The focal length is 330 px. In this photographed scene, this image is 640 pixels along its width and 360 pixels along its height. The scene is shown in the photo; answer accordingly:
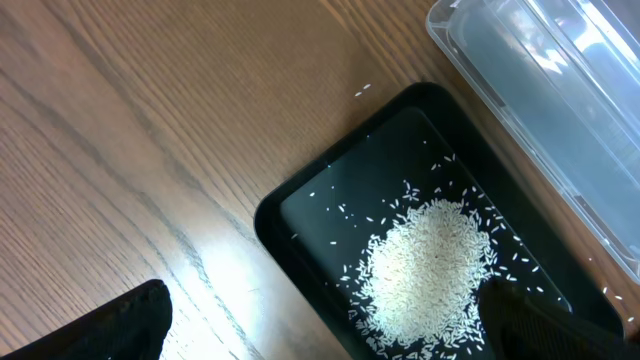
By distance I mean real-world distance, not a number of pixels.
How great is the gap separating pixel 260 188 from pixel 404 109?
0.146 m

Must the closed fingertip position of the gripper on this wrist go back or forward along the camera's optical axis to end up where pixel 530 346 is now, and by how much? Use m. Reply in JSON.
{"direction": "back", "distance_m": 0.025}

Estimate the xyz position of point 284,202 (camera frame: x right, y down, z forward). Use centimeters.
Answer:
(-3.3, 1.9, 28.5)

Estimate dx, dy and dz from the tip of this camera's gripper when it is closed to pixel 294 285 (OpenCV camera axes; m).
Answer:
(-0.021, 0.050, 0.164)

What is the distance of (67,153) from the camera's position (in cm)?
28.3

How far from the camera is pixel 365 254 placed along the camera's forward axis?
28.7cm

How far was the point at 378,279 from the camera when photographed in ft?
0.940

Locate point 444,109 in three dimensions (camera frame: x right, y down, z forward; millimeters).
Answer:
(102, -60, 271)

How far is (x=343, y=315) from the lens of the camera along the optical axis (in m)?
0.286

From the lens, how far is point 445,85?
11.57 inches

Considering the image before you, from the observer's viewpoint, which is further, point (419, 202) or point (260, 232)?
point (419, 202)

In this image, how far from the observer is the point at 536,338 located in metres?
0.068

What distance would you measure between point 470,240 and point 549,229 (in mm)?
69

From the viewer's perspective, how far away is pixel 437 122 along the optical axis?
28.6 centimetres

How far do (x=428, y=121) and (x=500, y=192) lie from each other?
0.295 ft

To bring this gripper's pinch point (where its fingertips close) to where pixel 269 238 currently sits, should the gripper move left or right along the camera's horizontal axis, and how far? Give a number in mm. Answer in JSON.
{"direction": "left", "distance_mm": 44}

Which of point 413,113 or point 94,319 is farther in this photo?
point 413,113

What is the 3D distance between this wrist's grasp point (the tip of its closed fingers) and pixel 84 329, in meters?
0.056

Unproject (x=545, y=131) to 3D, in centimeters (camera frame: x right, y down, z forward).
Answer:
(20.4, -4.5, 29.4)

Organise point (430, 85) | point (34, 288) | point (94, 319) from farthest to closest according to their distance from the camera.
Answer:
point (34, 288)
point (430, 85)
point (94, 319)

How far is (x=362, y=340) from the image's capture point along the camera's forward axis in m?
0.286

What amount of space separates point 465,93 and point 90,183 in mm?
345

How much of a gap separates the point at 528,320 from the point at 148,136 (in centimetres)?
30.1

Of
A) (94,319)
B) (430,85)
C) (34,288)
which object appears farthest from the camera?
(34,288)

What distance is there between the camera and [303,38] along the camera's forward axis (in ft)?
0.956

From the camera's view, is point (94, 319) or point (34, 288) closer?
point (94, 319)

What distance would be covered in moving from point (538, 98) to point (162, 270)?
1.218ft
